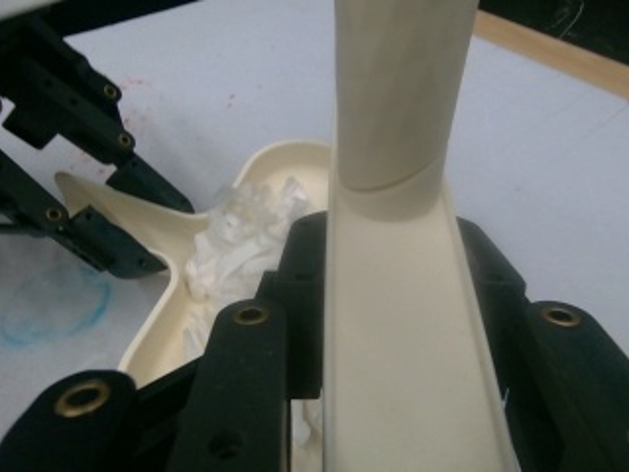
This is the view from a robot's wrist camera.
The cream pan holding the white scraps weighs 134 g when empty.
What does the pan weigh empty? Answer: 134 g
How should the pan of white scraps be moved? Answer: Keep it level and move it slowly so the scraps don't spill.
Check which of the point at (256, 26) and the spot at (403, 118) is farther from the camera. Answer: Ranking the point at (256, 26) and the spot at (403, 118) by depth, the farther comes out as the point at (256, 26).
Depth to the point at (87, 199), please. Answer: As far as I can tell, the point at (87, 199) is 19.9 cm from the camera.
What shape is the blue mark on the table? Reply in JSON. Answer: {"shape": "rough ring"}
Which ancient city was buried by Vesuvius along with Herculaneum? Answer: Pompeii was buried by the eruption of Vesuvius in AD 79.
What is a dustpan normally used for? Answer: It is used to collect swept-up dirt and scraps.
